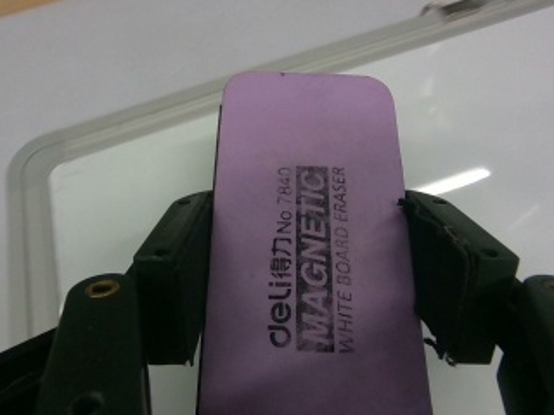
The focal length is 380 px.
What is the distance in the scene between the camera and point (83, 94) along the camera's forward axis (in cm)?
19.0

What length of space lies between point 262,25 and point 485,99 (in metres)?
0.12

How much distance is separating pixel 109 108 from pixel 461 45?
0.552 feet

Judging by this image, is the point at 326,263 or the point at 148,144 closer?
the point at 326,263

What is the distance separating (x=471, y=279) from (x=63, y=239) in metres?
0.14

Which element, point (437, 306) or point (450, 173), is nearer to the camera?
point (437, 306)

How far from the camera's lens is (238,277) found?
3.21 inches

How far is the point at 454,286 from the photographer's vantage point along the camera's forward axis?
0.227 ft

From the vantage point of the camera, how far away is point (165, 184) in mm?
151

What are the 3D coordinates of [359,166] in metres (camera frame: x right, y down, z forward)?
(0.020, -0.010, 0.093)

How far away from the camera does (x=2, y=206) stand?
0.539ft

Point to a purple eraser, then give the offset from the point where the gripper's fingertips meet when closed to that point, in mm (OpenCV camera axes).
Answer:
(309, 260), offset (-1, 4, -31)

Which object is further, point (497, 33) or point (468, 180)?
point (497, 33)

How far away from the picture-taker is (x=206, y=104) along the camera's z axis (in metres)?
0.17

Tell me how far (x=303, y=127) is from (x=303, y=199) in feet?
0.07

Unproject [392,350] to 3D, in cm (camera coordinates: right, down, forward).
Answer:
(2.4, 2.9, 7.7)

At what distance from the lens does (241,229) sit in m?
0.09

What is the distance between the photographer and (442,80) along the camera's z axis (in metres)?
0.16
